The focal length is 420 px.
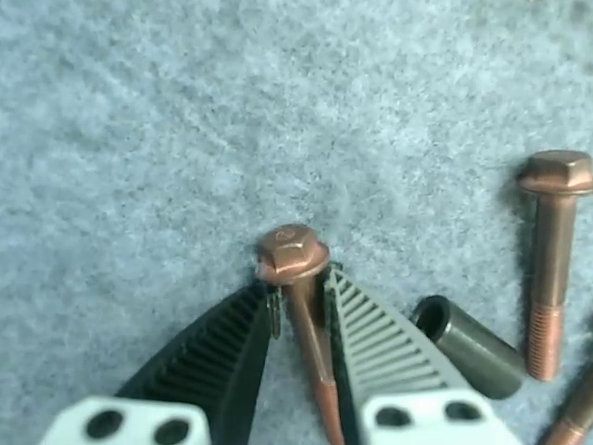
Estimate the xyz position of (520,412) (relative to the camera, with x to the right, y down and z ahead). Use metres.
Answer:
(0.077, 0.066, 0.145)

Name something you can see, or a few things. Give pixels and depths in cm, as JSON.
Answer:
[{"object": "bolt", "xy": [292, 252], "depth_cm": 10.9}]

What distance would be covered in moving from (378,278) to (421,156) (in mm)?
38

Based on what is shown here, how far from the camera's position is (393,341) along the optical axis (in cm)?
9.0

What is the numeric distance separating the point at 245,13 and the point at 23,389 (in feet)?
0.390

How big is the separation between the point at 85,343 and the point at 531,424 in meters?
0.149

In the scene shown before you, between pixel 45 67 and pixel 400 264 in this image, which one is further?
pixel 400 264

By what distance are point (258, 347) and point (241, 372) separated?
14 mm

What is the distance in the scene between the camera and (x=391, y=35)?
11.3cm

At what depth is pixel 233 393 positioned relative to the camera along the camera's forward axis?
0.084 meters

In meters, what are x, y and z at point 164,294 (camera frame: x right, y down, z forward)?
(-0.037, 0.020, 0.117)

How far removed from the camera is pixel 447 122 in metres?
0.120

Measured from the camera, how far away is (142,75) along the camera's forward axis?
10.6 centimetres

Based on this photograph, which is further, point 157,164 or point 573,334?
point 573,334

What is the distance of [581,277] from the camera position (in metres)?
0.138

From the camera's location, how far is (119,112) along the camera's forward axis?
0.106m

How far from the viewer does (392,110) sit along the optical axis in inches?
4.61
